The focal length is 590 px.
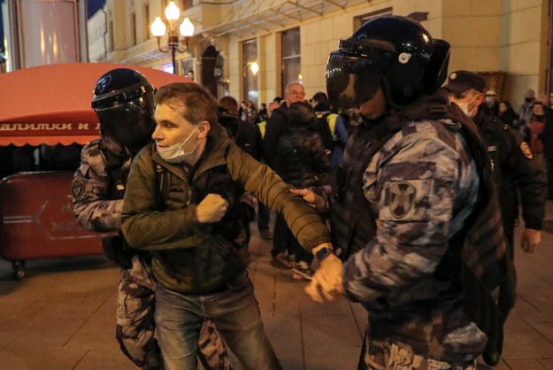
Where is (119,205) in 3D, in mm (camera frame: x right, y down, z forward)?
(-744, 99, 2828)

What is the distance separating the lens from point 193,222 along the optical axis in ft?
7.13

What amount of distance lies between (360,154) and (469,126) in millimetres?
347

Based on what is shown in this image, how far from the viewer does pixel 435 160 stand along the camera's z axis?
1660 millimetres

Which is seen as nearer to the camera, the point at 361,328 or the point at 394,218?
the point at 394,218

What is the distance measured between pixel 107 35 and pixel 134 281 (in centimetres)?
4372

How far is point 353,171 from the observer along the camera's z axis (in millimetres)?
1948

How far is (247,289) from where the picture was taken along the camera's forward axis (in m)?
2.74

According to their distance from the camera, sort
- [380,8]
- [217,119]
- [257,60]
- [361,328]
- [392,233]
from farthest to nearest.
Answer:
[257,60] > [380,8] > [361,328] > [217,119] > [392,233]

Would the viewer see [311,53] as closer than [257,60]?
Yes

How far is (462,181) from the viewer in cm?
170

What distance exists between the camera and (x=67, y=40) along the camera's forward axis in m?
8.09

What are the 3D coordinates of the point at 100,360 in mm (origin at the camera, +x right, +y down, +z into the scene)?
(-1216, 1213, 4109)

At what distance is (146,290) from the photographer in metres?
2.99

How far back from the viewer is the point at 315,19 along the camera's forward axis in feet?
56.2

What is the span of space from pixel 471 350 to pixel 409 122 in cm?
78

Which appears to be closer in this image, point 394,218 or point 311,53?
point 394,218

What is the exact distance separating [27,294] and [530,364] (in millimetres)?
4431

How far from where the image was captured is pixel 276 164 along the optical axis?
21.0ft

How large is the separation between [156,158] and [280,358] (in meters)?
2.18

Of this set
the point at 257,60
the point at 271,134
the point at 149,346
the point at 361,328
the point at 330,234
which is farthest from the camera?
the point at 257,60

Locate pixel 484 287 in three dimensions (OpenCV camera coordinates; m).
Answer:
(0.64, 0.32, 1.84)

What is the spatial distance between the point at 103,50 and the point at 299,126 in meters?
43.6
